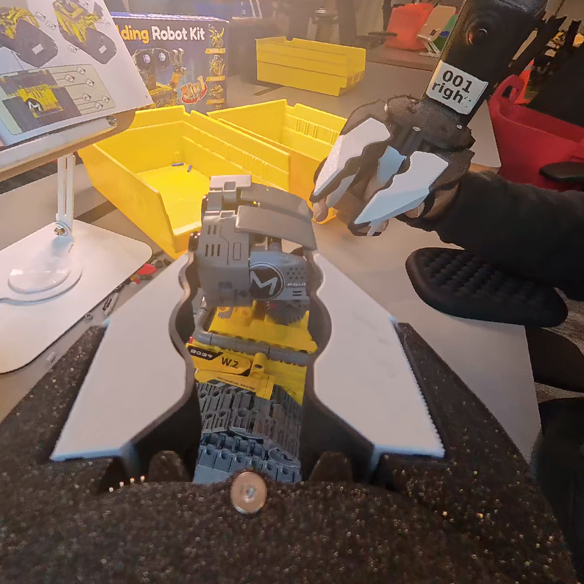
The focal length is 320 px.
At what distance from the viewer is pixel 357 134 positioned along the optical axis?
9.54 inches

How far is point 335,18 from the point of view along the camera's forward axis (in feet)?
11.26

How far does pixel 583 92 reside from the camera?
1.11 meters

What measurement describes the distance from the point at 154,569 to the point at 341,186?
25.2 cm

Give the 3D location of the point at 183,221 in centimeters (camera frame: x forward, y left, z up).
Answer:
(47.6, 16.8, 10.8)

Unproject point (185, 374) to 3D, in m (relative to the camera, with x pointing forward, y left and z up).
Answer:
(0.075, 0.026, -0.020)

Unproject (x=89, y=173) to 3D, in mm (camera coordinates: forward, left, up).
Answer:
(493, 333, 194)

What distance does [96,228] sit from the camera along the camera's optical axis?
1.414 ft

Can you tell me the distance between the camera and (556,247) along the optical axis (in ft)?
1.30

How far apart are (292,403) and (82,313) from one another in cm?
25.8

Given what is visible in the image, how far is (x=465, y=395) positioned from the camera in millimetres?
78

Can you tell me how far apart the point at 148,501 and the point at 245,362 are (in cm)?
14.4

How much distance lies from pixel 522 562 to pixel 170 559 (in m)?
0.05

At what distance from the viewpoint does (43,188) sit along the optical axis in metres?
0.49

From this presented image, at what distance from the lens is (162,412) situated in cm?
6.6

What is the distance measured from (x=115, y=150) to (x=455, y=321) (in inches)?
22.81

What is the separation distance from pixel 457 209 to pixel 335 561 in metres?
0.39

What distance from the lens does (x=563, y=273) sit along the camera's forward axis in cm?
41.6
